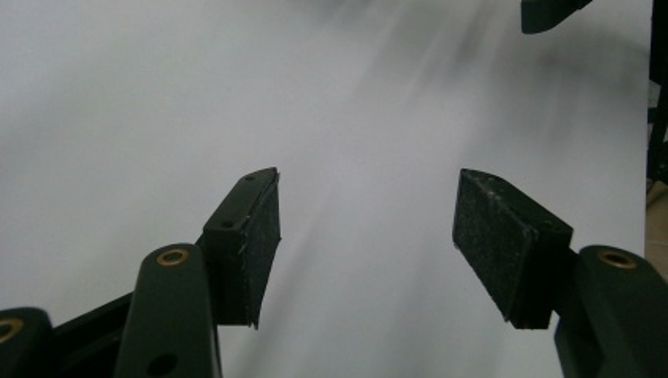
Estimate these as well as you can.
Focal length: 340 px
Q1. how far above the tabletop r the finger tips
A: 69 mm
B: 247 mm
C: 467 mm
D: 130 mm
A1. A: 69 mm

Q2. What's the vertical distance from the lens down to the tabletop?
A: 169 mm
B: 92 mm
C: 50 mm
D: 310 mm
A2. A: 169 mm

